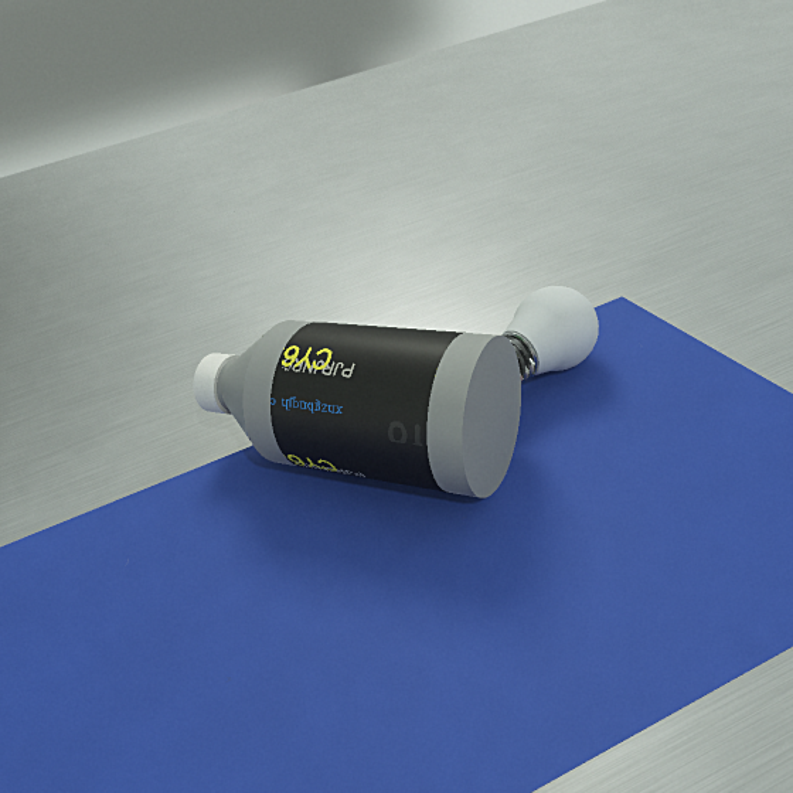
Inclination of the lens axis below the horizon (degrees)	34
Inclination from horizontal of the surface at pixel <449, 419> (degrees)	57
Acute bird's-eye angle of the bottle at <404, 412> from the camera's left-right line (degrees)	26
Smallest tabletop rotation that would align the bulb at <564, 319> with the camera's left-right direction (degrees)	42
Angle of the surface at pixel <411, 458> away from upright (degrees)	2
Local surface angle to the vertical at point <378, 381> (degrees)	53
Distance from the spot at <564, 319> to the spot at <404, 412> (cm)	11
